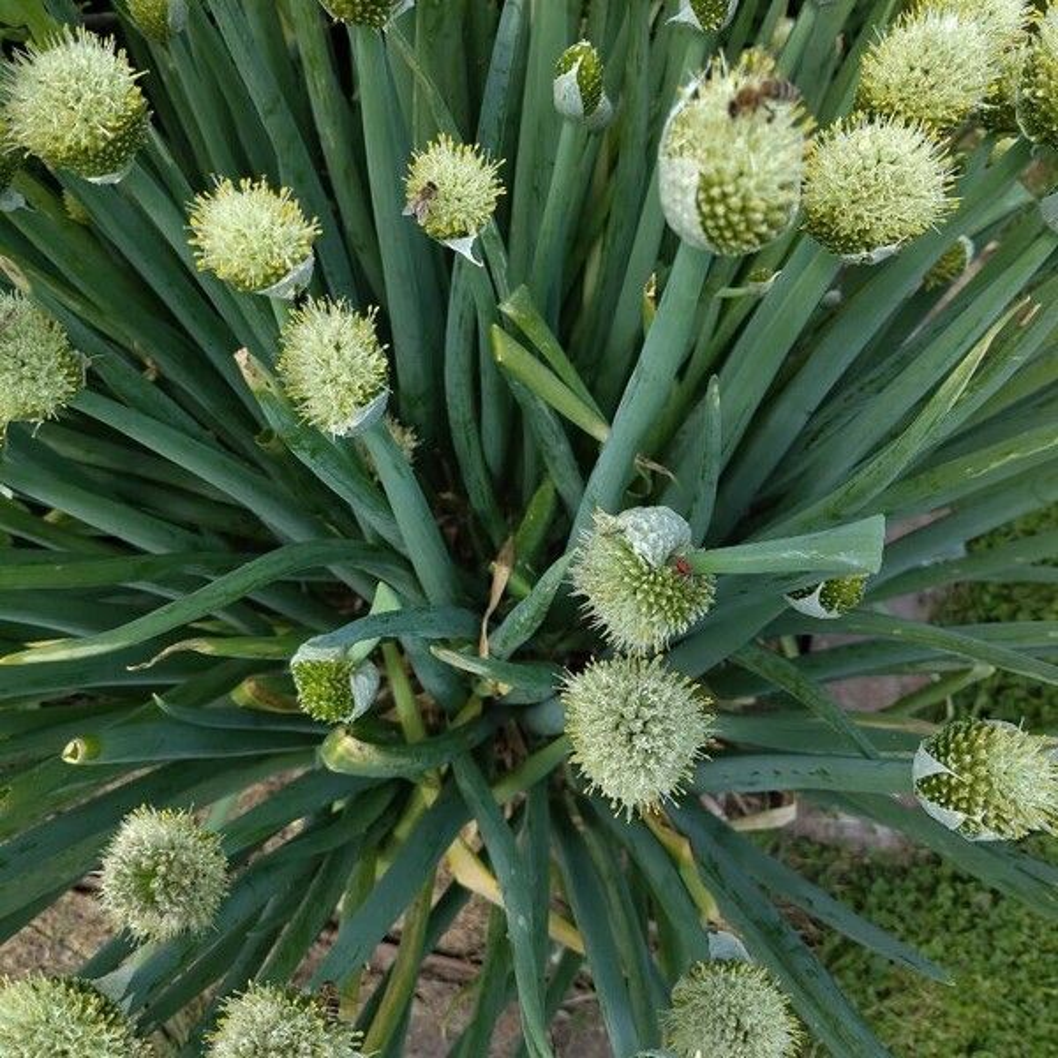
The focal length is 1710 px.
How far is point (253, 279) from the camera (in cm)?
39.5
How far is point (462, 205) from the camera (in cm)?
40.5
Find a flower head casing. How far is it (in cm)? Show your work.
Location: (734, 157)
Edges: (716, 253), (753, 52)
Size in pixels = sqrt((753 - 716)^2 + (253 - 52)^2) = 204 px
Physical size ≈ 4.1 cm
Depth = focal length * physical size / size in pixels = 1710 * 4.1 / 204 = 34.4 cm
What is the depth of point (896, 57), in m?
0.422
